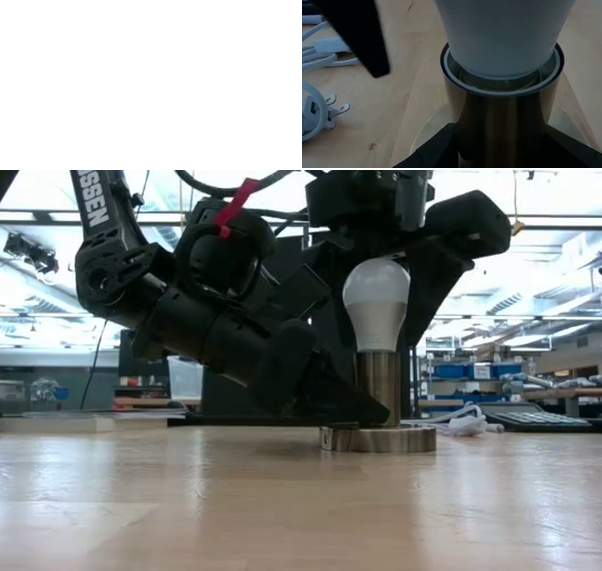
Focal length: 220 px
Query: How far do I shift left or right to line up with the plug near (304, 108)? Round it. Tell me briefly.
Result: About 5 in to the left, I think.
